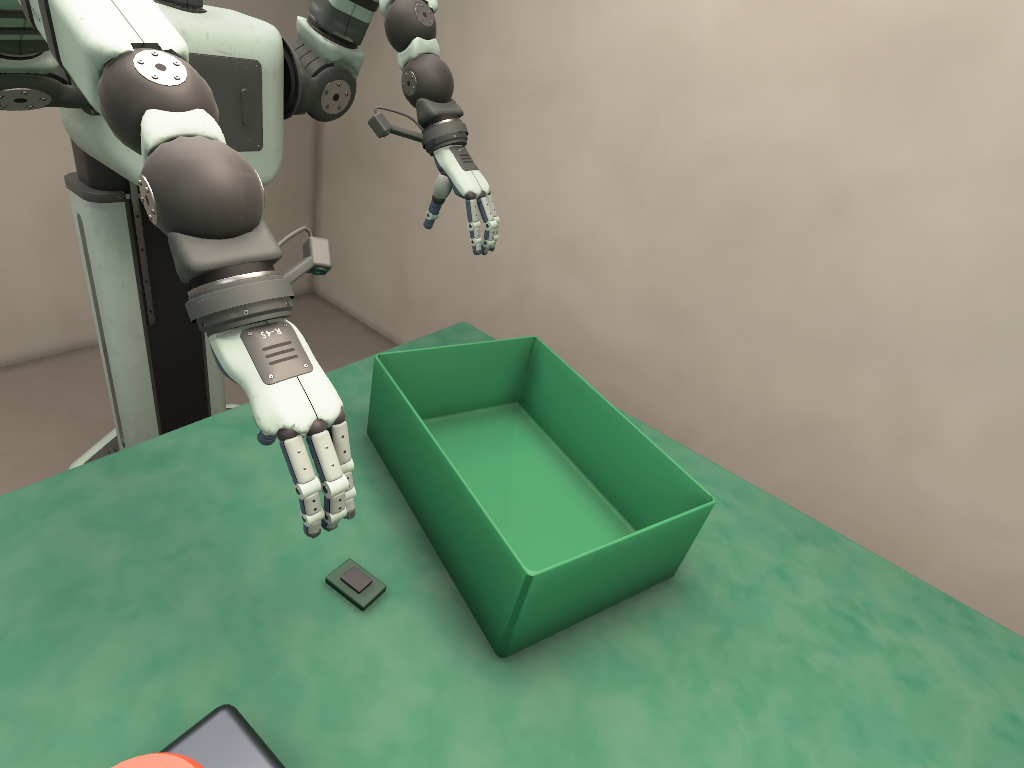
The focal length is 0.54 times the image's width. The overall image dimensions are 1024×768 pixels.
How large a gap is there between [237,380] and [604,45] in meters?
1.487

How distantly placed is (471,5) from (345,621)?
176.1cm

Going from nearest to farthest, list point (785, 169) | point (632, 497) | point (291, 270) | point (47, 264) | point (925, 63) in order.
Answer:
point (291, 270), point (632, 497), point (925, 63), point (785, 169), point (47, 264)

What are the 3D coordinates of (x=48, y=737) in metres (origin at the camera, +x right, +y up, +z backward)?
(-0.321, -0.245, -0.392)

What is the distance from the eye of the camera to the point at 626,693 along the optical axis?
51.1cm

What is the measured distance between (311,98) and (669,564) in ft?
2.848

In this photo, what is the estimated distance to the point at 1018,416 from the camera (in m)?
1.229

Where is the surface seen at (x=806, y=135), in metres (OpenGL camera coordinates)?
(0.670, 0.565, -1.287)

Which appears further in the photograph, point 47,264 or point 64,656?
point 47,264

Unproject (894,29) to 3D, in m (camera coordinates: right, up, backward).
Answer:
(0.772, 0.715, -1.141)

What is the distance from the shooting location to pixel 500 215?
6.066 ft

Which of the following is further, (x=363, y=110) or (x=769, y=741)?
(x=363, y=110)

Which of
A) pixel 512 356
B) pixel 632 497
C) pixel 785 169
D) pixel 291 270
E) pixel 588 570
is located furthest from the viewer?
pixel 785 169

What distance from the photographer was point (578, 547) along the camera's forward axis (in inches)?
25.14

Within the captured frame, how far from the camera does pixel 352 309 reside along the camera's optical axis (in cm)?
246.4

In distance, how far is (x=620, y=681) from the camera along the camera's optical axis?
519 millimetres

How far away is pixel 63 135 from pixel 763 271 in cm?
195.4

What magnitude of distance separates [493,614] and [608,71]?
4.786 ft

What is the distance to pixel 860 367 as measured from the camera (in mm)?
1377

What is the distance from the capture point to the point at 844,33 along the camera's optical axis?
1189 mm

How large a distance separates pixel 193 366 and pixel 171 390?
0.209 feet

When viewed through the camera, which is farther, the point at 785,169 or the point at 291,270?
the point at 785,169

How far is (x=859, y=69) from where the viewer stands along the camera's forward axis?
1194mm
